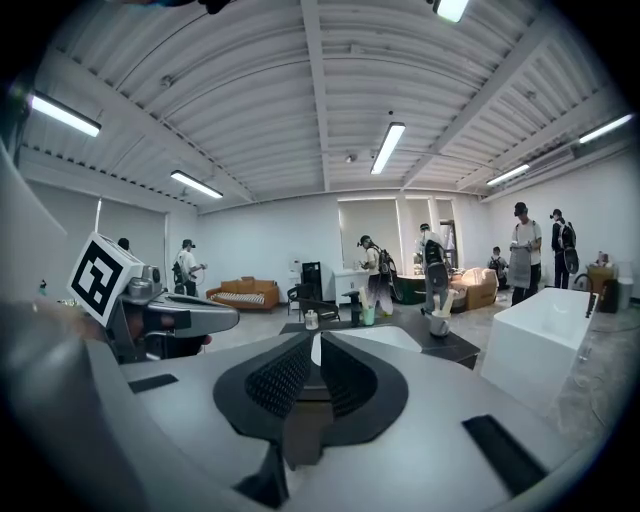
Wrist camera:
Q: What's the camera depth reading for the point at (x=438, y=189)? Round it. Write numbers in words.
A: Three hundred thirteen centimetres
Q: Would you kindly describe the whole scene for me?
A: This is a wide fisheye view of a bright, white-walled room with a ribbed ceiling and several strip lights. Several people, some wearing caps or headgear and backpacks, are standing around the room among sofas, a dark table and a white basin or tub. Part of a gripper fills the foreground, and a cube with a black-and-white marker is on the left.
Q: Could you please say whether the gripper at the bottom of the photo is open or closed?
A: The gripper appears to be closed or nearly closed, with only a narrow gap between its black textured fingers.
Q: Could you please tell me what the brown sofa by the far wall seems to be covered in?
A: Leather or a leather-like material
